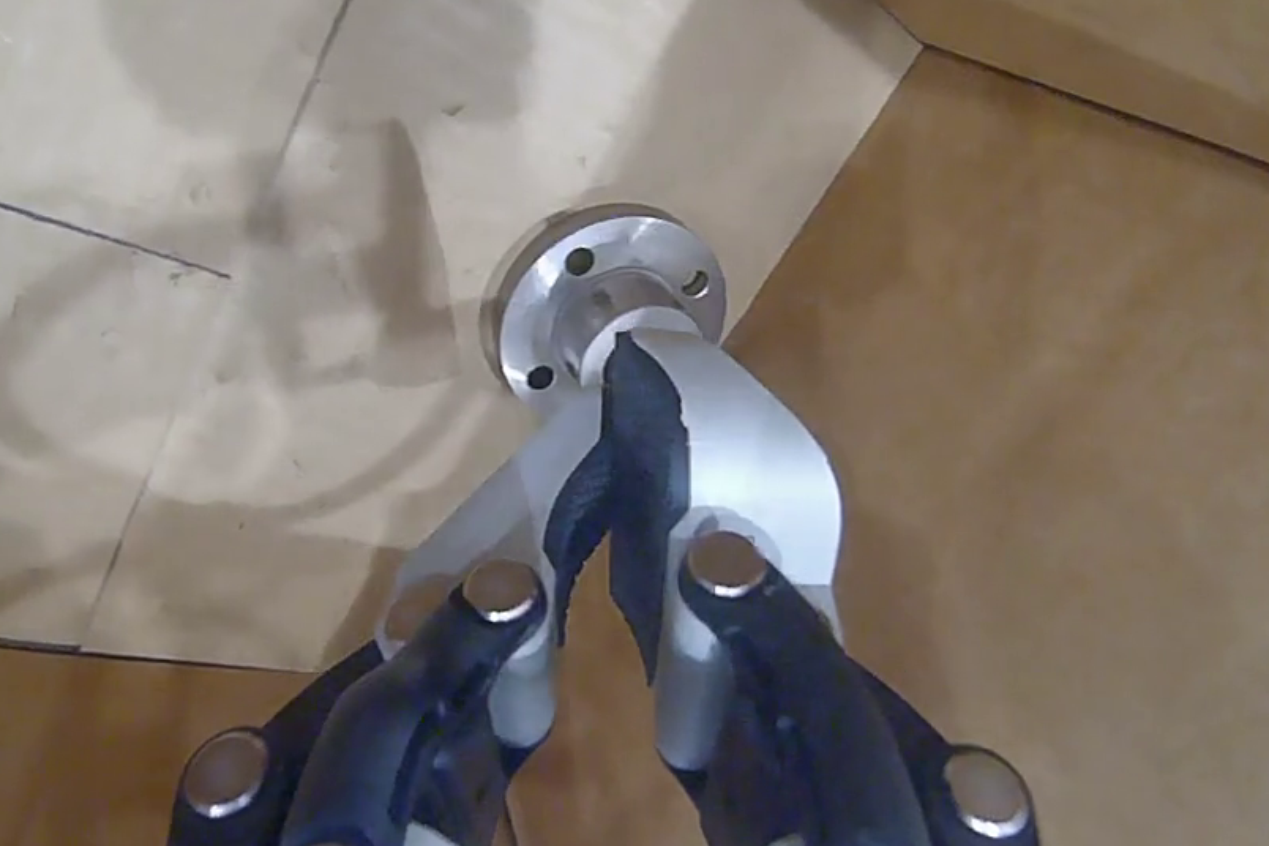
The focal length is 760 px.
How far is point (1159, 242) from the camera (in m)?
0.124
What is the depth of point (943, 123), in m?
0.167
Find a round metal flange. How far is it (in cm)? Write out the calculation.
Pixel: (606, 272)
Opposite edges: (490, 333), (712, 252)
Apparent size = sqrt((712 - 490)^2 + (333 - 252)^2) = 236 px
Physical size: about 5.5 cm
Depth = focal length * physical size / apparent size = 760 * 5.5 / 236 = 17.7 cm
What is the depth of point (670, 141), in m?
0.166
